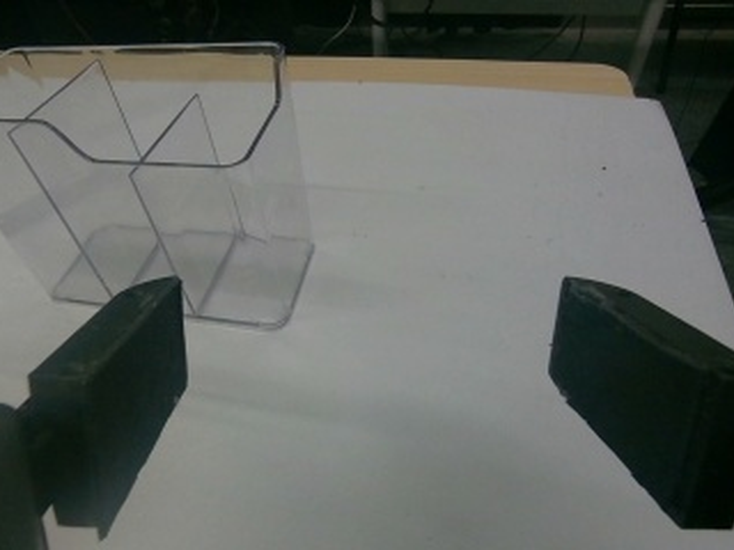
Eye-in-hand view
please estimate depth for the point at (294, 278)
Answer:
Close to 0.23 metres.
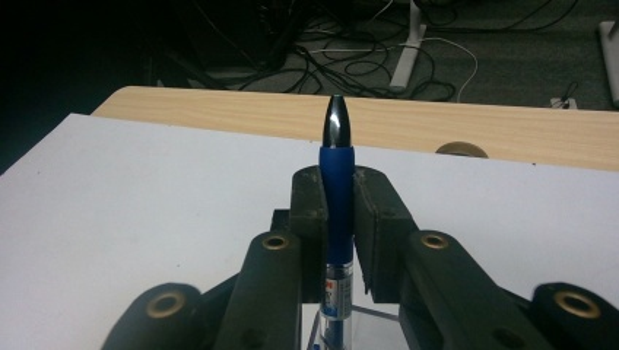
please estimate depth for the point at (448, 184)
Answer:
Close to 0.27 metres.
